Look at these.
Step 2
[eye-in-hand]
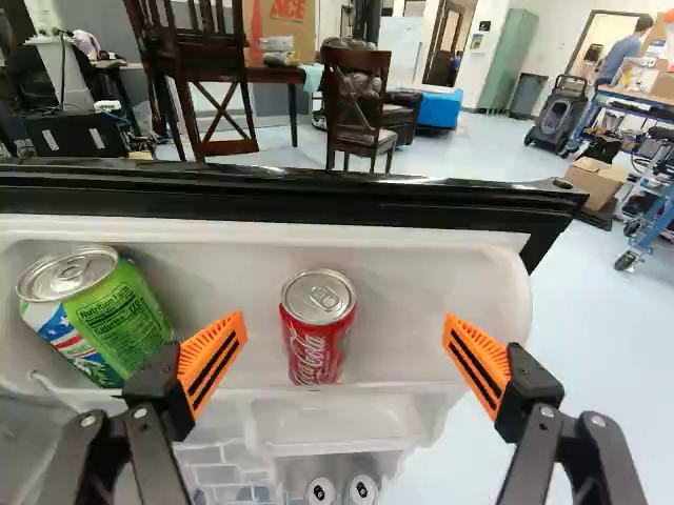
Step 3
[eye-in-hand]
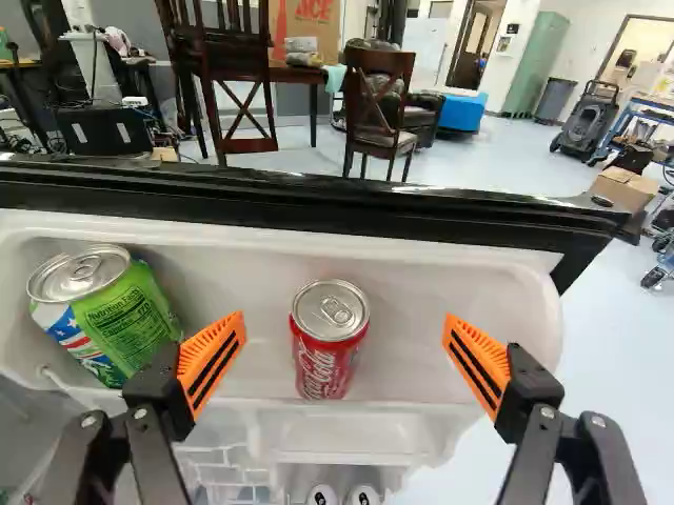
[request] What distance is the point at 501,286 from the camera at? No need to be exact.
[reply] 19 centimeters
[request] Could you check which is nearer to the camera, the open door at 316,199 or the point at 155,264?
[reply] the open door at 316,199
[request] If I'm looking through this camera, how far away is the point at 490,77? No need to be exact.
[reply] 480 centimeters
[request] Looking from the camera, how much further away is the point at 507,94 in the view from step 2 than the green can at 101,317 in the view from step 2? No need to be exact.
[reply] 486 centimeters
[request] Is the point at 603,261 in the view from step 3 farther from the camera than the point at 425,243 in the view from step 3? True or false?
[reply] true
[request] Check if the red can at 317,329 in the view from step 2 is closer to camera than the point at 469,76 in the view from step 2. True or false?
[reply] true
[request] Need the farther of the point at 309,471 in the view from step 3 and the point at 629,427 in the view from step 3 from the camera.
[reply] the point at 629,427 in the view from step 3
